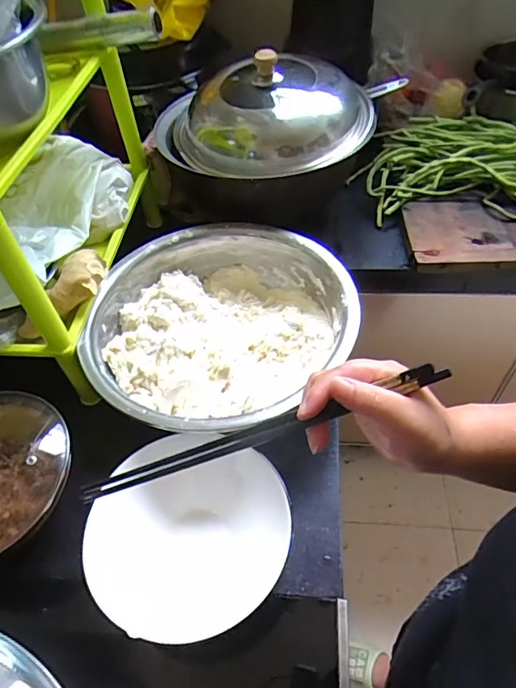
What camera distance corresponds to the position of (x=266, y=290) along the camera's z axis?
28.24 inches

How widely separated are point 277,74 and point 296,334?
40.8 centimetres

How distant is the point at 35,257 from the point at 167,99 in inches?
19.54

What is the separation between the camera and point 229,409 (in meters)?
0.569

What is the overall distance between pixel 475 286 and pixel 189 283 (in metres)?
0.484

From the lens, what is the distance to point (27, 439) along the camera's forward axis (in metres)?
0.544

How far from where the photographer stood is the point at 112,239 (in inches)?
27.65

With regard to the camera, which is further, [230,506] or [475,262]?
[475,262]

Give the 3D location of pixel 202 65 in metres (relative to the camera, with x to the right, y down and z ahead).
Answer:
(-0.108, -0.540, 0.907)

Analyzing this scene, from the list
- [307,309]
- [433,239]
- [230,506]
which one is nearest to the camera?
[230,506]

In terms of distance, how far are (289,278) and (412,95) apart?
0.543m

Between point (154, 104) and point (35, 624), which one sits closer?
point (35, 624)

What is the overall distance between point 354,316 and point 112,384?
28.9 cm

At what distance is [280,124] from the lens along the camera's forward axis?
0.708 meters

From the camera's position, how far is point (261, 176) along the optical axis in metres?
0.661

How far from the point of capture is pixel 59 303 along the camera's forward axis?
0.569 m

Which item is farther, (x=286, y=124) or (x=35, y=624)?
(x=286, y=124)

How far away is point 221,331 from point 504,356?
62.3 centimetres

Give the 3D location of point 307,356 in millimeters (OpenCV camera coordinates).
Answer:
(64, 16, 601)

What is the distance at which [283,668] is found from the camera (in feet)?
2.910

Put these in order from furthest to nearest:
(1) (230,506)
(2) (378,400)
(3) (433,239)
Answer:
(3) (433,239) → (1) (230,506) → (2) (378,400)

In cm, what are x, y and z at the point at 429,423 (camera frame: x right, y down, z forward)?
(10.9, 5.1, 29.6)

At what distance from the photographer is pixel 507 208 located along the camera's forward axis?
0.784m
